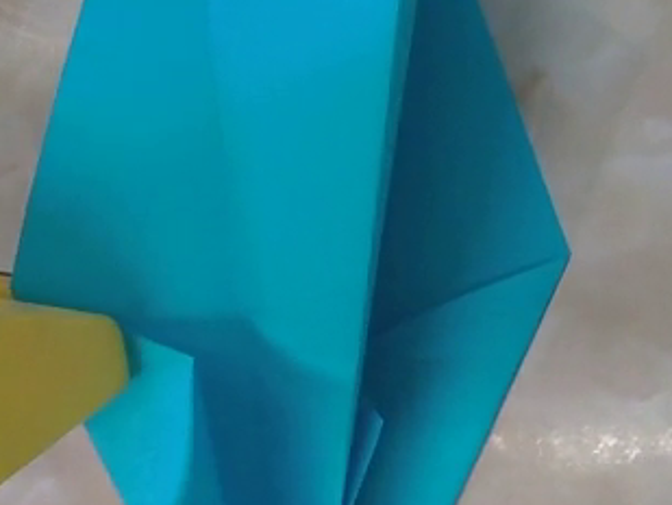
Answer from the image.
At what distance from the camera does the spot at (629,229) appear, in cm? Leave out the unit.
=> 16
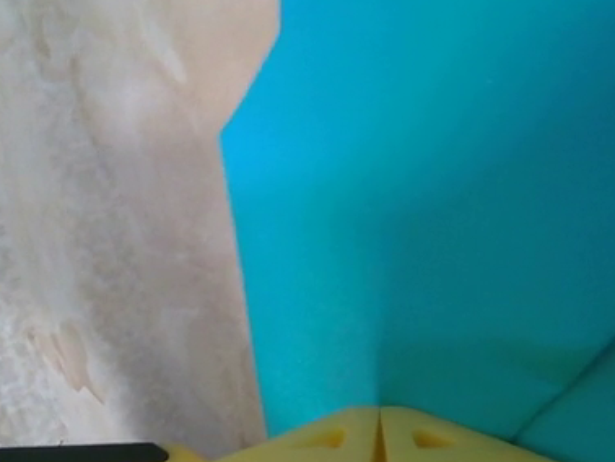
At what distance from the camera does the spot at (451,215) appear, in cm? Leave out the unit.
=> 8
